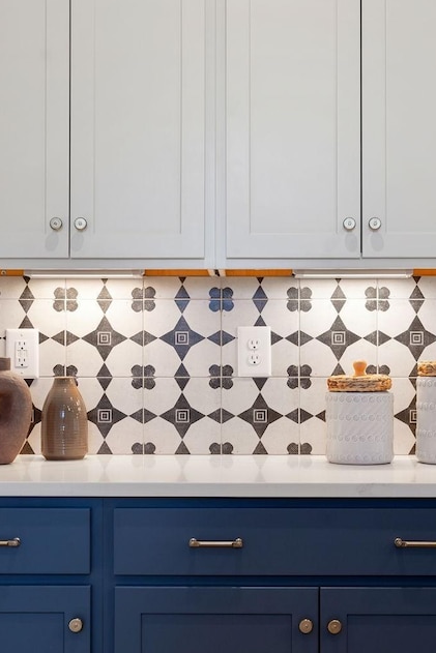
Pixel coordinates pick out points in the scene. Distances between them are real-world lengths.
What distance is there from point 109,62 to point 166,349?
2.56ft

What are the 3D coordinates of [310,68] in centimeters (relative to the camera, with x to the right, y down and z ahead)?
(22, -62, 211)

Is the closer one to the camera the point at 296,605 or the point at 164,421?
the point at 296,605

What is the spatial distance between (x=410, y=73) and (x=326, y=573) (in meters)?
1.18

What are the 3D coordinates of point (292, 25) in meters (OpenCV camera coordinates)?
(0.18, -0.73, 2.11)

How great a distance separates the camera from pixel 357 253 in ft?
6.99

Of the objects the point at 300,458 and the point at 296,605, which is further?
the point at 300,458

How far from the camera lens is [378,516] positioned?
6.25 feet

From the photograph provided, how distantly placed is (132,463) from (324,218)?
78cm

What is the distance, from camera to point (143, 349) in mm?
2440

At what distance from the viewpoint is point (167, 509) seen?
1.92 m

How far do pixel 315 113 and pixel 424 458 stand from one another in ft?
2.96

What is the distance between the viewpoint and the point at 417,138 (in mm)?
2120

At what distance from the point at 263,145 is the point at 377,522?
0.91 metres

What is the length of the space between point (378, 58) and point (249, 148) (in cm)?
38

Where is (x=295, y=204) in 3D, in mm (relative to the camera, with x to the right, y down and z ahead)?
(187, -295, 2123)

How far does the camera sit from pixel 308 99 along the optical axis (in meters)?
2.12

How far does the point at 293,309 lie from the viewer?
8.00ft

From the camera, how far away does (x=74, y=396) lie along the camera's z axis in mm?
2289

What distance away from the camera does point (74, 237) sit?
213cm
